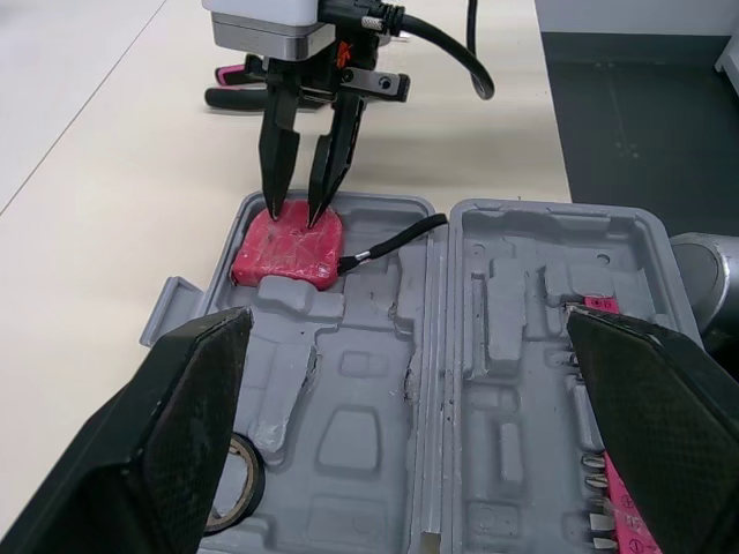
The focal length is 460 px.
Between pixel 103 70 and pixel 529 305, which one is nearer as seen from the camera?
pixel 529 305

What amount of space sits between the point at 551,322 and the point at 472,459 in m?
0.08

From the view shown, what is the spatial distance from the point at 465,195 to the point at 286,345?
0.15m

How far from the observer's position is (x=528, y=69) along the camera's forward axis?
37.7 cm

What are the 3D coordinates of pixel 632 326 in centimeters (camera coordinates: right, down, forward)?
(4.6, 0.9, 8.0)

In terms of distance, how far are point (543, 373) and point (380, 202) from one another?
0.13 m

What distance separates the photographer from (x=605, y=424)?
3.40 inches

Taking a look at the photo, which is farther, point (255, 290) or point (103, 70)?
point (103, 70)

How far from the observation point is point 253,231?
0.883 ft

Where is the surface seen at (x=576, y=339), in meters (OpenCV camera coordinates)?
(0.044, 0.013, 0.098)

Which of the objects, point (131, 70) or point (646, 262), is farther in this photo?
point (131, 70)

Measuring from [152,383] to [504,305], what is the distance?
197mm

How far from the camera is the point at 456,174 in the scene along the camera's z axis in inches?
12.34

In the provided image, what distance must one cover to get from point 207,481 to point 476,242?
0.707 feet

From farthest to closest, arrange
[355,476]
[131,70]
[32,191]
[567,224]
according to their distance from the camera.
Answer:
[131,70] → [32,191] → [567,224] → [355,476]

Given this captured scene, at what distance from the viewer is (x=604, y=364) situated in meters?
0.09

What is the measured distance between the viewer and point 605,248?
260 millimetres

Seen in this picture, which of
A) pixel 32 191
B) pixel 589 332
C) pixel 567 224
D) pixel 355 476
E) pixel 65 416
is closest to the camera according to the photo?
pixel 589 332

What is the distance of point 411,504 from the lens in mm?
187

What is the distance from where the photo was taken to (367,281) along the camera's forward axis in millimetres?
258

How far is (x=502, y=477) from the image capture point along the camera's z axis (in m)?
0.20

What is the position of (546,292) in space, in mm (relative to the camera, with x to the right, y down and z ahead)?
(93, 8, 240)

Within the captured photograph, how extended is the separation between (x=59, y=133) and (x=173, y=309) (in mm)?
243
